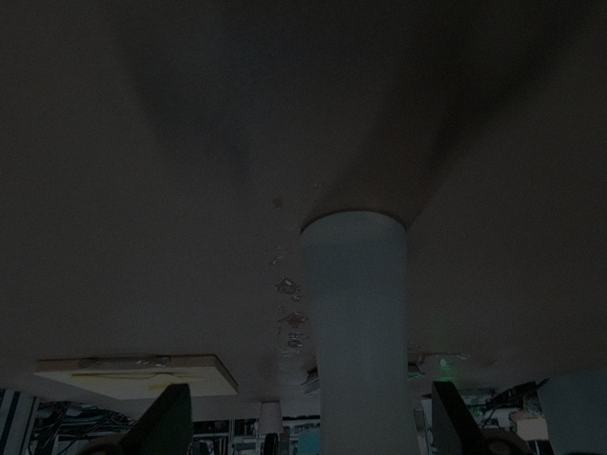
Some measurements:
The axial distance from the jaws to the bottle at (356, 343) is 5.2 centimeters.
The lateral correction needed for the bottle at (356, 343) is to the right.
